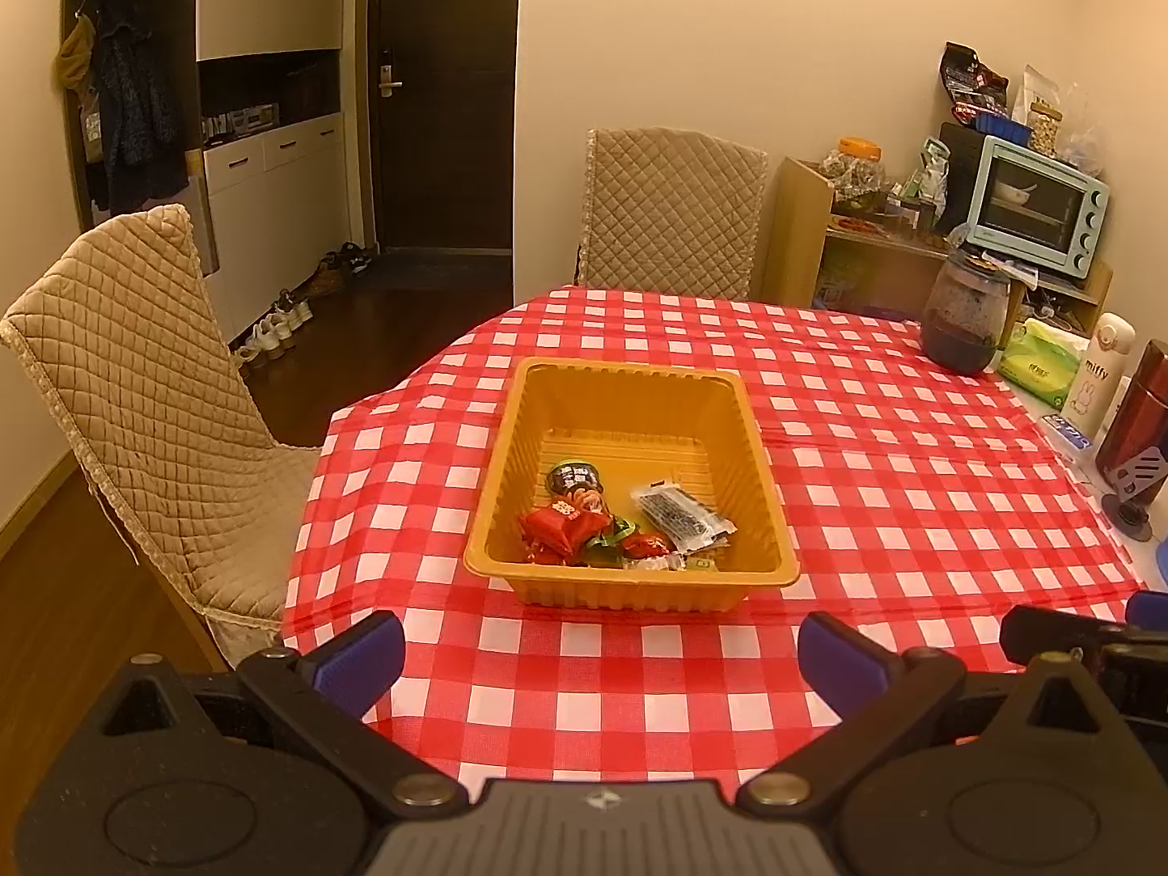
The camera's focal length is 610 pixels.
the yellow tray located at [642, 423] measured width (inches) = 8.4
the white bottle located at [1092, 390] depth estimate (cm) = 62.8
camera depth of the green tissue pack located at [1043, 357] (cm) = 74.5
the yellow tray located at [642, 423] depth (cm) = 59.1
